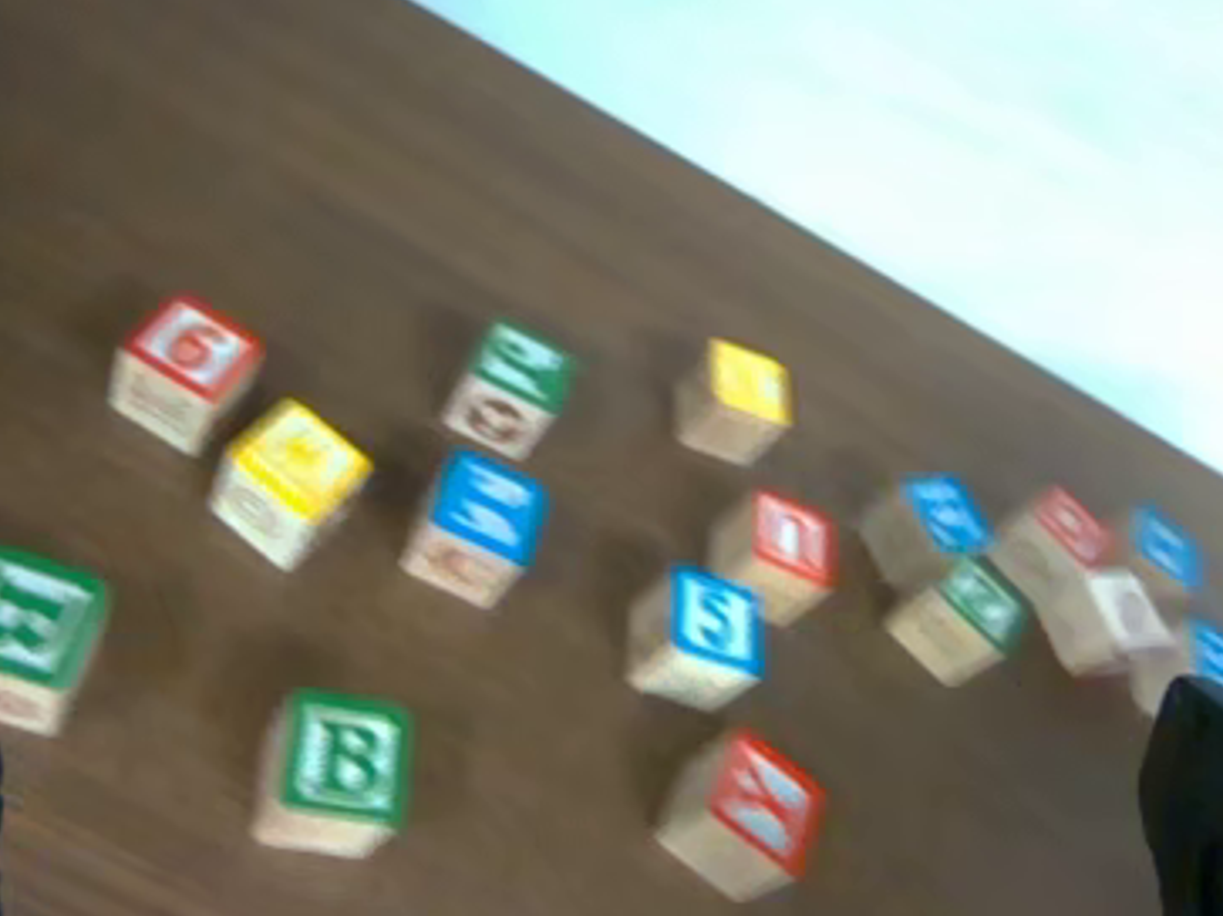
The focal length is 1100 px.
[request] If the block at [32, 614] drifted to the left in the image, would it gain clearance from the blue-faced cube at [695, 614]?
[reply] Yes
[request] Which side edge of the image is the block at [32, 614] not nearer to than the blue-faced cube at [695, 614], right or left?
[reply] Right
